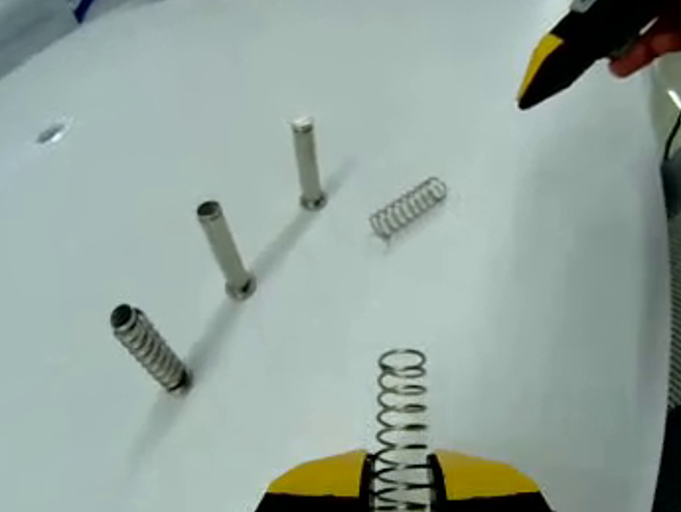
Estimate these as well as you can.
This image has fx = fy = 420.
what depth is the point at (512, 190) at
~260 mm
Depth of the point at (391, 42) minus depth of the point at (606, 344)?
~265 mm
Range to the point at (362, 174)?
~279 mm
Between the loose spring at pixel (411, 206) and the point at (348, 441), which is nearer the lens?
the point at (348, 441)
The point at (56, 95) — depth?
~472 mm
